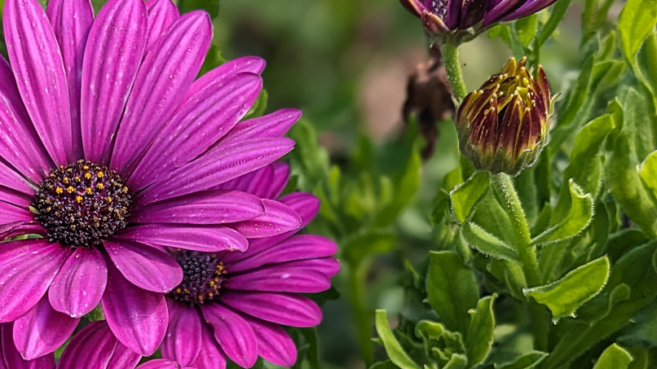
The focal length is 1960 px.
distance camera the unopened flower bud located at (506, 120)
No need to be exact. It's about 27 cm away.
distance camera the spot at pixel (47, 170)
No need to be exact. It's about 29 cm away.
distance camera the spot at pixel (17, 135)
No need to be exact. It's about 29 cm away.
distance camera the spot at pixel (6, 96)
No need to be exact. It's about 29 cm away.
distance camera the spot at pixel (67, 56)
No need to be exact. It's about 29 cm away.
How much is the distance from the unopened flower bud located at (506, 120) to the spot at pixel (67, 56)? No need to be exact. About 7 cm, straight-line.
